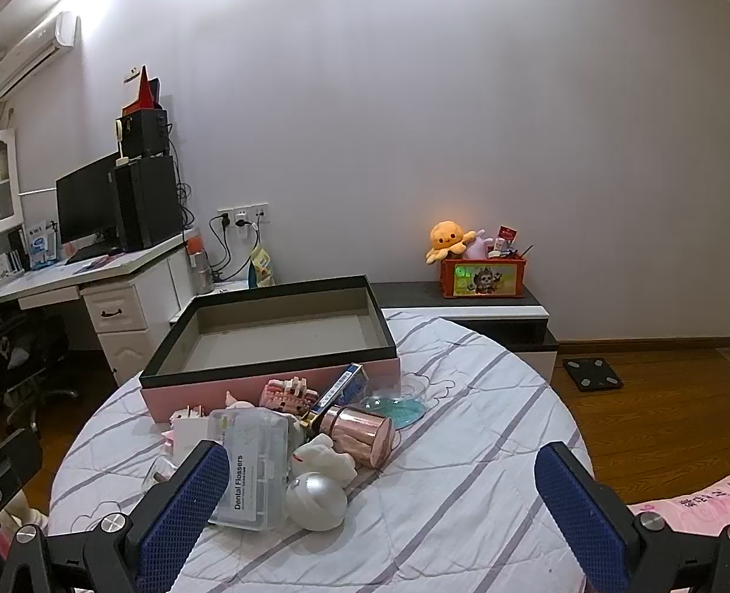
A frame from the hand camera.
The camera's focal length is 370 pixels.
Operator: From this vantage point, how far off is the spot at pixel 371,230?
Robot: 1.54 m.
Operator: From this vantage point, how far off is the spot at pixel 588,364?
Robot: 1.54 m.
Operator: From this vantage point, how far off is the spot at pixel 530,255?
Robot: 1.52 m.
Operator: From this vantage point, how far off is the spot at pixel 599,447?
Robot: 1.06 m.
Operator: From this vantage point, how far off is the spot at pixel 482,208?
Robot: 1.47 m.
